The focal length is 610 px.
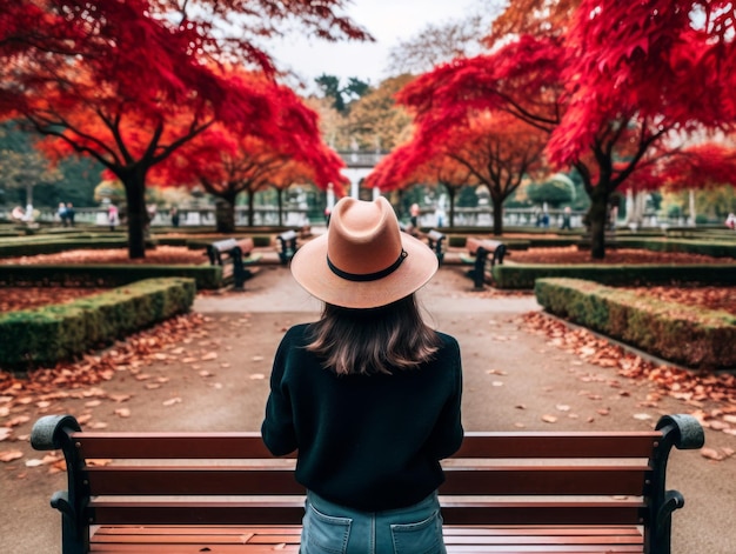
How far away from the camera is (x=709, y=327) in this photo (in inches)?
229

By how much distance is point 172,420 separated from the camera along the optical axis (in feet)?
16.2

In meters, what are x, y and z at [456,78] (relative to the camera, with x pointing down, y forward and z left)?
(-4.47, 13.68, -2.00)

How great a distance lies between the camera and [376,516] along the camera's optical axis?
5.01 feet

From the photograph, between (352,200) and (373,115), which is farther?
(373,115)

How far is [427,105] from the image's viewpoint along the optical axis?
14.8 meters

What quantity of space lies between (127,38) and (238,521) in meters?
7.61

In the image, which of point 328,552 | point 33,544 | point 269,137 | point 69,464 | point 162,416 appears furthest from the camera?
point 269,137

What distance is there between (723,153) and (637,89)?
1311 centimetres

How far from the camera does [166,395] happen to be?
5566 millimetres

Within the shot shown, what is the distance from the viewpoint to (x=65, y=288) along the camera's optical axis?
37.0ft

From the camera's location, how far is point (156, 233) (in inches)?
1219

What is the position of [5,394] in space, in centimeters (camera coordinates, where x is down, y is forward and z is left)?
(105, 545, 325)

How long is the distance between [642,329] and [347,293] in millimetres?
6031

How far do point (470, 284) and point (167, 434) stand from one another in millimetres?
12125

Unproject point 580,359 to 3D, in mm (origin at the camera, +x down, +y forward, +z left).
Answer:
(937, 6918, -2416)

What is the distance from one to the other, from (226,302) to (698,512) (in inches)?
348

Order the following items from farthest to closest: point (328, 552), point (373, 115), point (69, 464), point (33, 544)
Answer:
point (373, 115), point (33, 544), point (69, 464), point (328, 552)

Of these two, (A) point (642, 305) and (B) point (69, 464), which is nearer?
(B) point (69, 464)

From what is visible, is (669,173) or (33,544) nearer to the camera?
(33,544)

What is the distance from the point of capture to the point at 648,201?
57406 mm

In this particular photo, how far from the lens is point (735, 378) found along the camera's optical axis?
5758 millimetres

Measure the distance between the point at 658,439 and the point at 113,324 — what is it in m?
6.47
